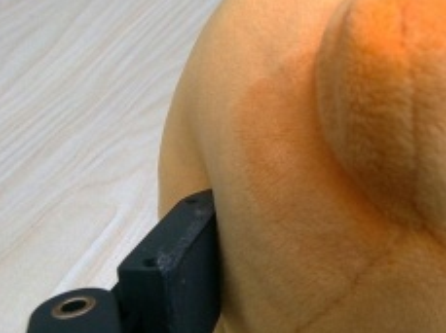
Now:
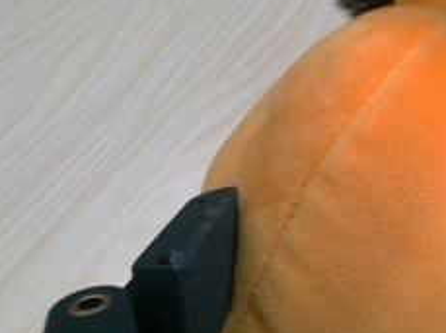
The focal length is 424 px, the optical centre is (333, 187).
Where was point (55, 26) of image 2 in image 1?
[12, 17]
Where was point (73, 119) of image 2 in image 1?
[27, 94]
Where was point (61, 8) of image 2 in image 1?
[19, 2]
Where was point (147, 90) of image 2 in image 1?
[103, 67]
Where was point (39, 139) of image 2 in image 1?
out of view
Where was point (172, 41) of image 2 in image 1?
[129, 26]
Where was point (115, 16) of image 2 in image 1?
[73, 7]
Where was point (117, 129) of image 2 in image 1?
[72, 100]
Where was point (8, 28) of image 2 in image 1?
out of view
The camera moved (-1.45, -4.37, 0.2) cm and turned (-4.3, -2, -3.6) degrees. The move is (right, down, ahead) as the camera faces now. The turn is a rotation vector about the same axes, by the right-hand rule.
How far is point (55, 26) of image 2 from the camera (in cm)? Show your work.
Match in image 1: (12, 17)
Lens distortion: small
Corrected for the turn = (12, 17) rotated by (4.3, 2, 3.6) degrees = (36, -36)
Shift in y = -36 - 26 = -62 px
Pixels from centre = -36 - 187 = -223 px
Depth = (focal length · move down - pixels from centre · move ahead) / shift = (424 · (-4.37) - (-223) · 0.2) / (-62) = (-1852.88 - (-44.6)) / (-62) = -1808.28 / (-62) = 29.2 cm
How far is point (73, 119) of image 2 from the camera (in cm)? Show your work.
Match in image 1: (27, 94)
Lens distortion: small
Corrected for the turn = (27, 94) rotated by (4.3, 2, 3.6) degrees = (50, 44)
Shift in y = 44 - 119 = -75 px
Pixels from centre = 44 - 187 = -143 px
Depth = (focal length · move down - pixels from centre · move ahead) / shift = (424 · (-4.37) - (-143) · 0.2) / (-75) = (-1852.88 - (-28.6)) / (-75) = -1824.28 / (-75) = 24.3 cm
